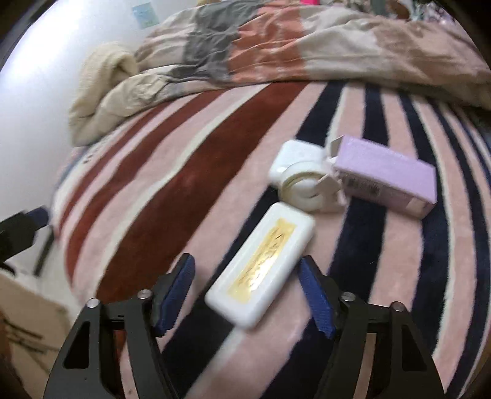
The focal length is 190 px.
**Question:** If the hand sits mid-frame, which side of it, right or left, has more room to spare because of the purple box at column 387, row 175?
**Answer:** Left.

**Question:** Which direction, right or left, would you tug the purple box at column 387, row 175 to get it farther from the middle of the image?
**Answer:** Right.

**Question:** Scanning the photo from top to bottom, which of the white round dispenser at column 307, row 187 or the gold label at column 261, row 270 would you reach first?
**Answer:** The white round dispenser.

